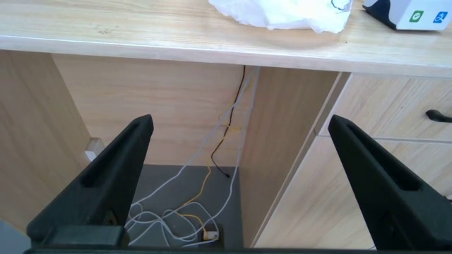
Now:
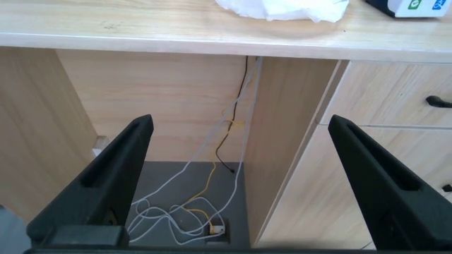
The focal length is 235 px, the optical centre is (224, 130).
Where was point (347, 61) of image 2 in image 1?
[348, 74]
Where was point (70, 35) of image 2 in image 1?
[62, 39]
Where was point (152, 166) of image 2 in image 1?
[148, 170]
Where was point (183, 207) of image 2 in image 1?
[177, 211]
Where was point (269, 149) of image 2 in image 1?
[265, 157]
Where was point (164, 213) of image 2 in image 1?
[157, 218]
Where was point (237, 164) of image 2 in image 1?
[233, 168]
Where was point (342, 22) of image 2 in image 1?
[343, 33]
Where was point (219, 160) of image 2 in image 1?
[215, 165]
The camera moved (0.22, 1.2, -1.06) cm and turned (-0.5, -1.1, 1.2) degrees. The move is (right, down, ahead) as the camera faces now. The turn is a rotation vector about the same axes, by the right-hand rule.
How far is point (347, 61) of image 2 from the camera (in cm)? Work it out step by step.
Match in image 1: (348, 74)
Lens distortion: small
With the camera's turn undone = (348, 74) rotated by (0.5, 1.1, -1.2) degrees = (353, 69)
Disparity in y = 69 - 61 = 8 px, too small to triangulate
Depth by eye ≈ 32.3 cm
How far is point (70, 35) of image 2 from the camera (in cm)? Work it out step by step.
Match in image 1: (62, 39)
Lens distortion: small
With the camera's turn undone = (62, 39) rotated by (0.5, 1.1, -1.2) degrees = (66, 41)
Disparity in y = 41 - 35 = 6 px, too small to triangulate
Depth by eye ≈ 28.9 cm
